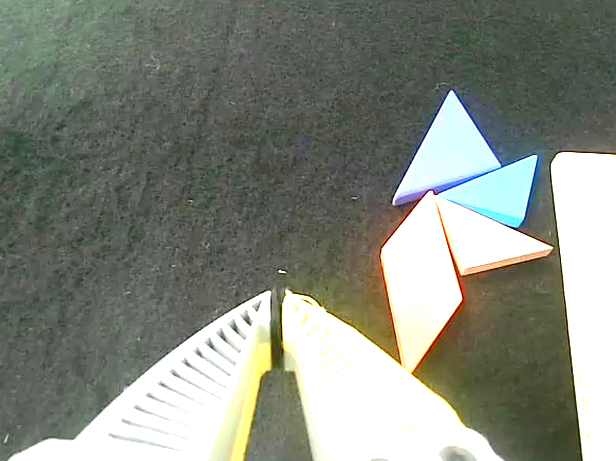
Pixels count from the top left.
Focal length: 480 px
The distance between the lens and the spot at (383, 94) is 23 cm.
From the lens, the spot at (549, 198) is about 20 cm away.
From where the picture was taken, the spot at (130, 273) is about 19 cm away.
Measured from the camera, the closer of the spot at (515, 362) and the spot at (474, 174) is the spot at (515, 362).
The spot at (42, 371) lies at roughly 18 cm from the camera.
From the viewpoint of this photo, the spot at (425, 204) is 19 cm away.
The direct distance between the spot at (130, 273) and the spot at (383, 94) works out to 14 cm.
